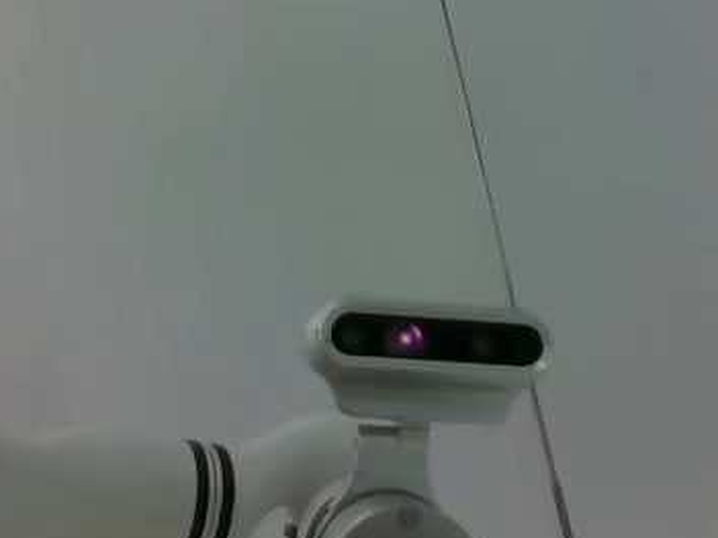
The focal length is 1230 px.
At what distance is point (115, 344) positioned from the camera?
0.782 meters

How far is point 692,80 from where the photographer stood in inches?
30.41

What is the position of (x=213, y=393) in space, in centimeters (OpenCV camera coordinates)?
(-9.0, 7.7, 77.9)

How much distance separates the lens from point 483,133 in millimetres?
782

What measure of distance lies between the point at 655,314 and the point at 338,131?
0.753ft

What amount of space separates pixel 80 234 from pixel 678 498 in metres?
0.403

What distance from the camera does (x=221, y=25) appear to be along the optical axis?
0.796 metres

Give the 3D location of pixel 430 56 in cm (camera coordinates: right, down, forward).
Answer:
(4.6, -13.8, 79.2)

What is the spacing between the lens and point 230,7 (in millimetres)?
797

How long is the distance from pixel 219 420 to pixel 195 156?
0.167 m

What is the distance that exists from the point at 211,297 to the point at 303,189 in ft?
0.294

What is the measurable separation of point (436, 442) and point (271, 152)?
0.690 ft

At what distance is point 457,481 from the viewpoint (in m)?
0.765

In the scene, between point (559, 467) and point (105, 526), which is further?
point (559, 467)

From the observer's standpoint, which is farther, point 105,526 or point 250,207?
point 250,207

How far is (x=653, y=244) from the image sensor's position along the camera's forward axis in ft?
2.522

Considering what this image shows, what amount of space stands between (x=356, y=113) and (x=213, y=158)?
0.096 metres

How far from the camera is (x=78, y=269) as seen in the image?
0.786 meters

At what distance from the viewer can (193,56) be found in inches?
31.29

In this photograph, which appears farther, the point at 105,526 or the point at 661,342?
the point at 661,342

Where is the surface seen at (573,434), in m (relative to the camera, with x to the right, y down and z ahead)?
(0.132, 0.101, 0.765)
